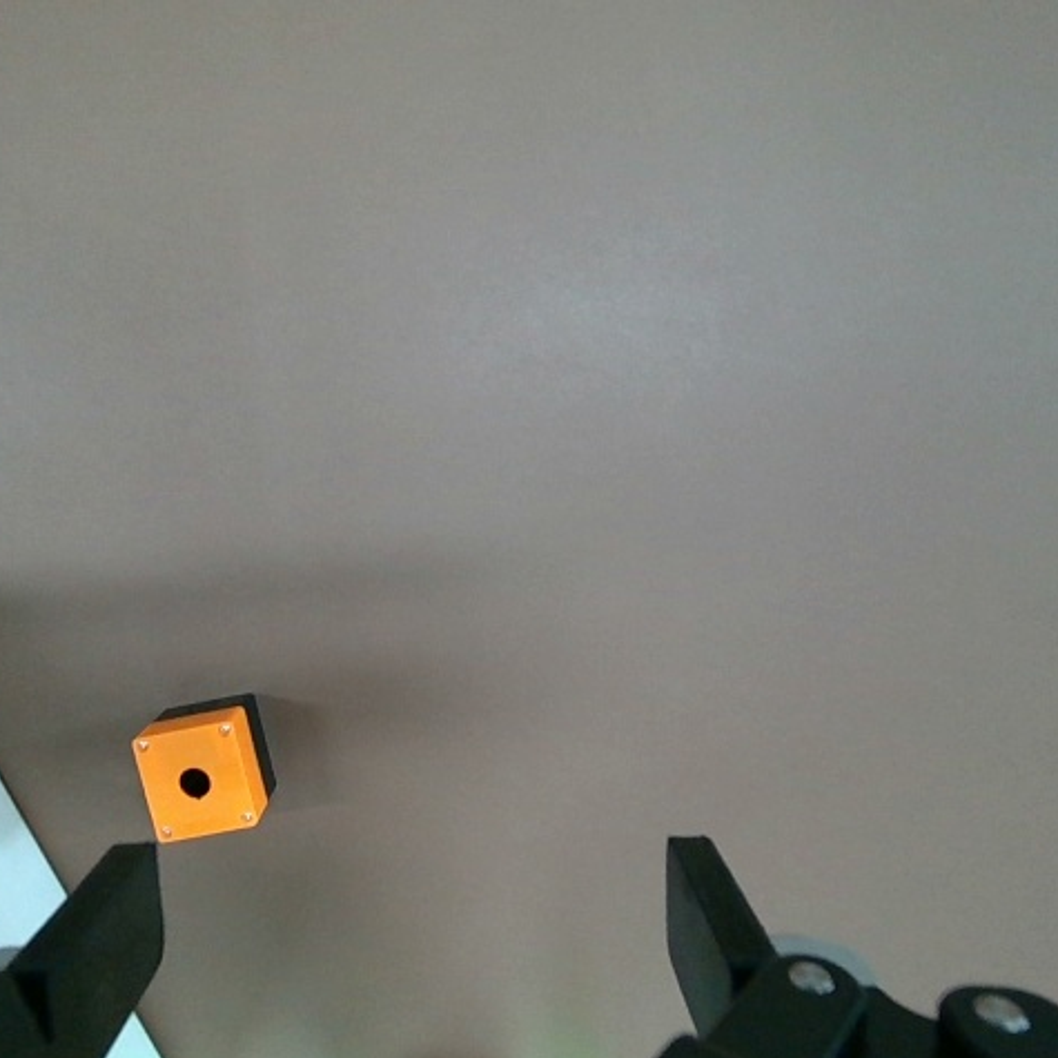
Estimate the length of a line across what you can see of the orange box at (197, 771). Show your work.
Actual span ≈ 8.6 cm
Edges: (144, 785), (267, 754)
Span in pixels = √((267 − 144)² + (785 − 754)²) = 127 px
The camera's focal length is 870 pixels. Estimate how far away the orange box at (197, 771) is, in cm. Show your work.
Depth = focal length × actual span / span in pixels = 870 × 8.6 / 127 = 58.9 cm
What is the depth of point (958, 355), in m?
0.608
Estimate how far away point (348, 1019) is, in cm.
69.2
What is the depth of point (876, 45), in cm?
57.8
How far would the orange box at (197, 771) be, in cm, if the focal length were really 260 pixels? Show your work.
Depth = focal length × actual span / span in pixels = 260 × 8.6 / 127 = 17.6 cm
